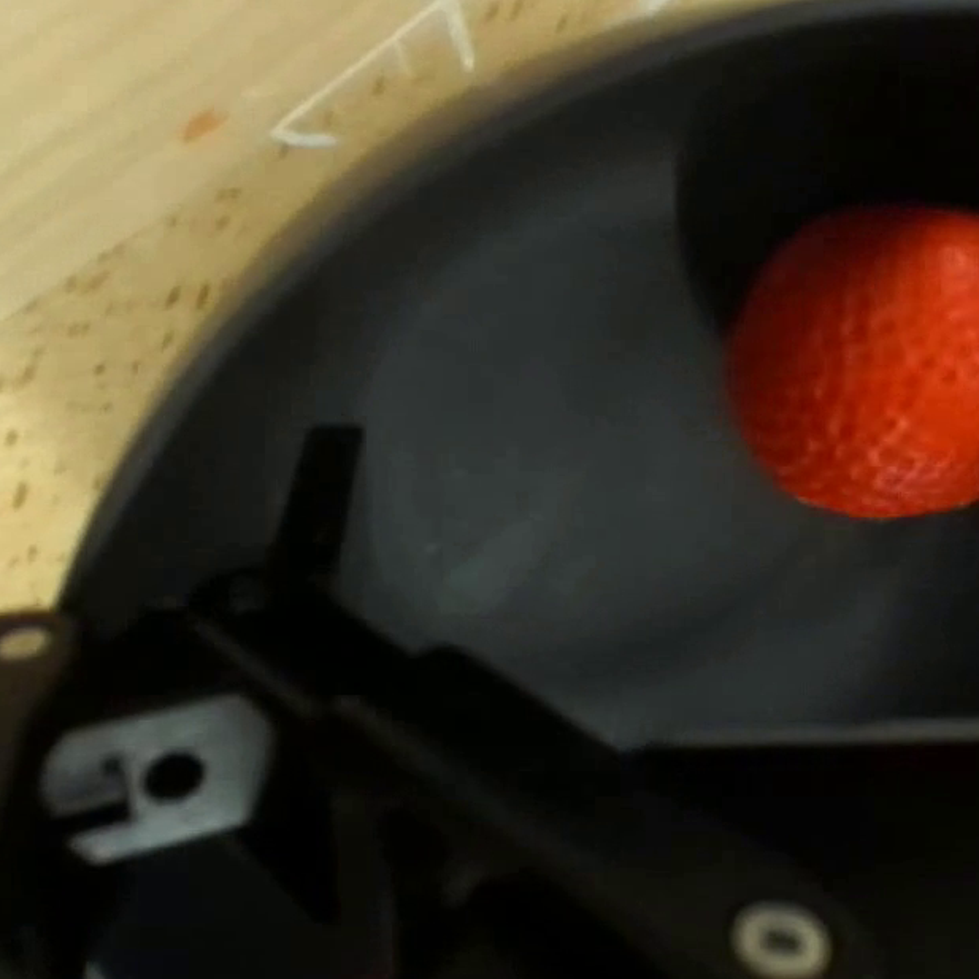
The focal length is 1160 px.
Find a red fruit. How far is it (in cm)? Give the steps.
Pixel: (895, 362)
Endpoints: (898, 208), (898, 516)
Apparent size = 516 − 208 = 308 px
True size ≈ 4.2 cm
Depth = focal length × true size / apparent size = 1160 × 4.2 / 308 = 15.8 cm
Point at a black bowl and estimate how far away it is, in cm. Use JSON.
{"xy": [487, 314], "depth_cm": 17.3}
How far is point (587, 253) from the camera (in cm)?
17.1
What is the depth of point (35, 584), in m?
0.183
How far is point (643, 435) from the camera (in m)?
0.190
